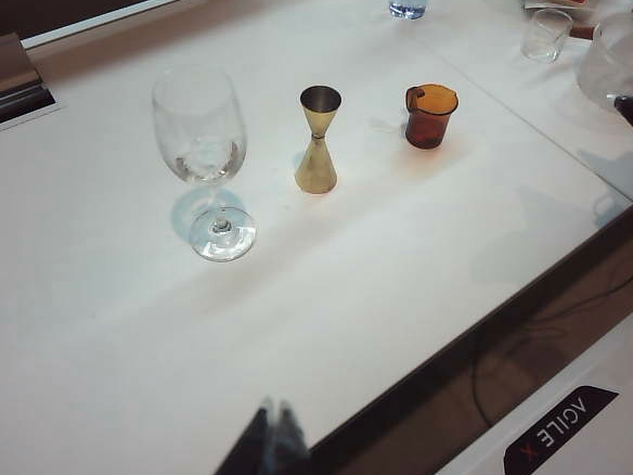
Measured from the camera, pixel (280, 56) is 0.750 m away.
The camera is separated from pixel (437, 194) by 0.605 m.
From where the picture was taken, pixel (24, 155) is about 0.620 m away.
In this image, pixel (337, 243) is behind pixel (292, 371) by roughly 0.085 m.
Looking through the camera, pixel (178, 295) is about 0.517 m away.
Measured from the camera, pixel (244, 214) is 0.575 m away.
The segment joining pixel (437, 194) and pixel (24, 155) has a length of 0.517 m.
